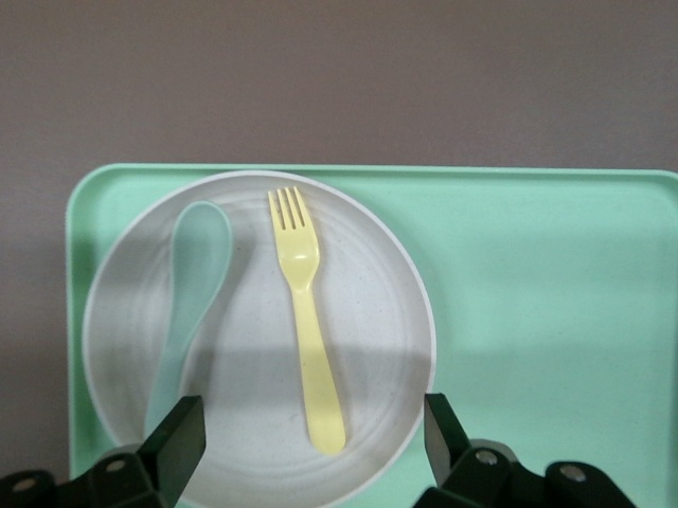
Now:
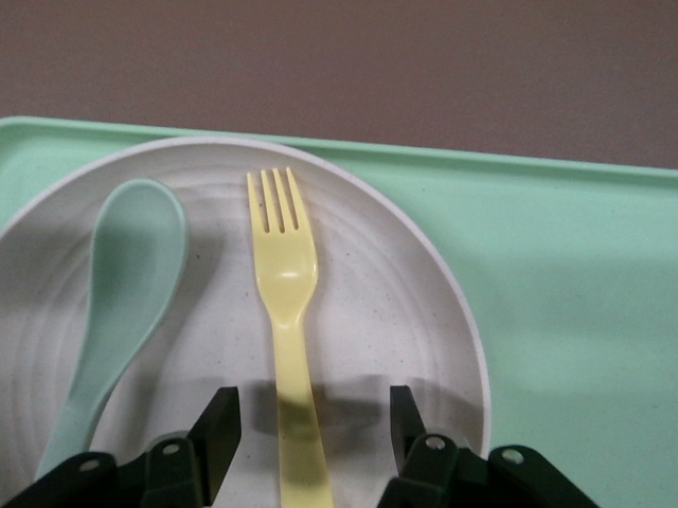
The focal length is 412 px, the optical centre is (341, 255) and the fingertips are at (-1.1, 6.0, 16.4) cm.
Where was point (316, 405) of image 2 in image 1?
[324, 344]
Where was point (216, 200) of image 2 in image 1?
[248, 210]
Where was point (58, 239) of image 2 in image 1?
[147, 244]
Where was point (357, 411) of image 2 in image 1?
[353, 345]
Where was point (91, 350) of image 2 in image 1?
[176, 314]
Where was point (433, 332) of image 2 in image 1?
[399, 289]
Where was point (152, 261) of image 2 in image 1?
[210, 255]
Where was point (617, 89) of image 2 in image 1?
[526, 112]
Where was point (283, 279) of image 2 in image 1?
[296, 260]
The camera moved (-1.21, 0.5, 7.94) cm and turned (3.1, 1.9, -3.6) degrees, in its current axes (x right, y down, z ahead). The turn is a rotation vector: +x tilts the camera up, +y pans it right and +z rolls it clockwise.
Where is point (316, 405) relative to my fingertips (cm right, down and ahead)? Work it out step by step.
In image 1: (324, 344)
Lens distortion: small
With the camera's turn undone = (324, 344) rotated by (-3.1, -1.9, 3.6) degrees = (304, 366)
Shift in y = 366 − 405 = -39 px
Pixels from centre = 366 − 255 = 111 px
Depth = (focal length × move down − pixels from centre × move ahead) ÷ shift = (412 × 0.5 − 111 × 7.94) ÷ (-39) = (206 − 881.34) ÷ (-39) = -675.34 ÷ (-39) = 17.3 cm
Right of the camera = (x − centre x) × depth ÷ focal length = (316 − 341) × 17.3 ÷ 412 = -1.0 cm
Down from the camera = (y − centre y) × depth ÷ focal length = (405 − 255) × 17.3 ÷ 412 = 6.3 cm
From the fingertips = (right, down, depth) − fingertips = (-1.0, 6.3, 17.3) − (-1.1, 6.0, 16.4) = (0.1, 0.3, 0.9) cm
Would the fingertips close on that exact spot? maybe
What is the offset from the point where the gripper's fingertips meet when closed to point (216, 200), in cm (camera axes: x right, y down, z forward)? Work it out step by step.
In image 1: (248, 210)
Lens distortion: small
With the camera's turn undone = (248, 210) rotated by (-3.1, -1.9, 3.6) degrees = (236, 226)
Shift in y = 226 − 200 = 26 px
Pixels from centre = 226 − 255 = -29 px
Depth = (focal length × move down − pixels from centre × move ahead) ÷ shift = (412 × 0.5 − (-29) × 7.94) ÷ 26 = (206 − (-230.26)) ÷ 26 = 436.26 ÷ 26 = 16.8 cm
Right of the camera = (x − centre x) × depth ÷ focal length = (216 − 341) × 16.8 ÷ 412 = -5.1 cm
Down from the camera = (y − centre y) × depth ÷ focal length = (200 − 255) × 16.8 ÷ 412 = -2.2 cm
From the fingertips = (right, down, depth) − fingertips = (-5.1, -2.2, 16.8) − (-1.1, 6.0, 16.4) = (-4.0, -8.2, 0.4) cm
Would the fingertips close on that exact spot? no
